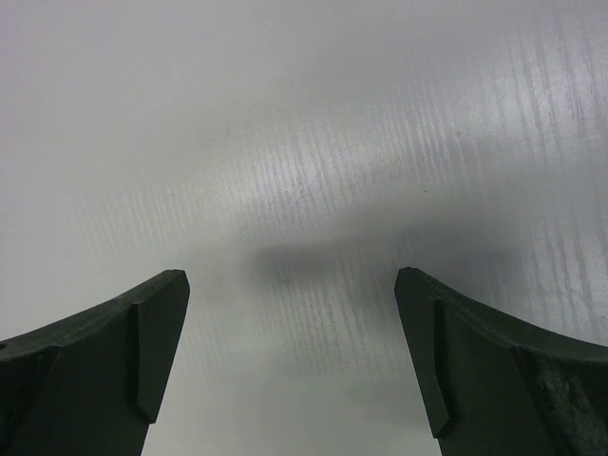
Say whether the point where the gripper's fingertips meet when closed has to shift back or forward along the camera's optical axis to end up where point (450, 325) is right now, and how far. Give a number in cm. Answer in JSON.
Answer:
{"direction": "back", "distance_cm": 5.2}

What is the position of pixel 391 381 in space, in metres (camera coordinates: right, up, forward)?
(0.037, -0.066, 0.162)

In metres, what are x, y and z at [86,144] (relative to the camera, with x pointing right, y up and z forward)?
(-0.122, 0.047, 0.206)

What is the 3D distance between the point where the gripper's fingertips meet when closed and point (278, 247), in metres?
0.03

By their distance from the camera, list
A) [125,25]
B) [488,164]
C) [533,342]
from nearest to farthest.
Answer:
[533,342] < [488,164] < [125,25]

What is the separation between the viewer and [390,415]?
0.540 ft

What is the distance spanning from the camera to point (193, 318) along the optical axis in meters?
0.20

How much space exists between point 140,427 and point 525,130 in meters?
0.16

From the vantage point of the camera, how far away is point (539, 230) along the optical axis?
0.433 ft

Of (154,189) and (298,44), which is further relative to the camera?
(154,189)

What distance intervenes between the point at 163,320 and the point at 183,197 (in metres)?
0.08

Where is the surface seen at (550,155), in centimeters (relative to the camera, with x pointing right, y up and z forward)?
(8.4, 2.6, 12.7)

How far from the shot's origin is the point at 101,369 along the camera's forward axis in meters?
0.09

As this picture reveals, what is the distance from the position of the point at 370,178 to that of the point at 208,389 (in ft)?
0.47

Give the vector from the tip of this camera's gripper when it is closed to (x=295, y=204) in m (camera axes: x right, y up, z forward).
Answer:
(0.001, 0.031, 0.016)

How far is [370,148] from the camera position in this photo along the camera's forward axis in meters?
0.15

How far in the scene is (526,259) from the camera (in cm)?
13.5

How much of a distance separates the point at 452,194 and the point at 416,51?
55mm

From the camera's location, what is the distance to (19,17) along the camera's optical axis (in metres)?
0.21

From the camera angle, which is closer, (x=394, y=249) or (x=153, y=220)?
(x=394, y=249)

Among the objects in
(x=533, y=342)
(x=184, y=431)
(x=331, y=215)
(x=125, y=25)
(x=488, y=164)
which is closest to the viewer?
(x=533, y=342)

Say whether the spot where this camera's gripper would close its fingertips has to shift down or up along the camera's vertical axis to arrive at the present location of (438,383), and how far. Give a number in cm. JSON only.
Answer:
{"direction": "down", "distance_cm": 2.5}

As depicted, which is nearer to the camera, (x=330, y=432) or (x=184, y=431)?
(x=330, y=432)

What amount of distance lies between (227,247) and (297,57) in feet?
0.30

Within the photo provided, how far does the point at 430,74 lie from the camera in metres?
0.14

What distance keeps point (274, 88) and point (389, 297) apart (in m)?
0.10

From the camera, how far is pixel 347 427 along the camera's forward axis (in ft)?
0.57
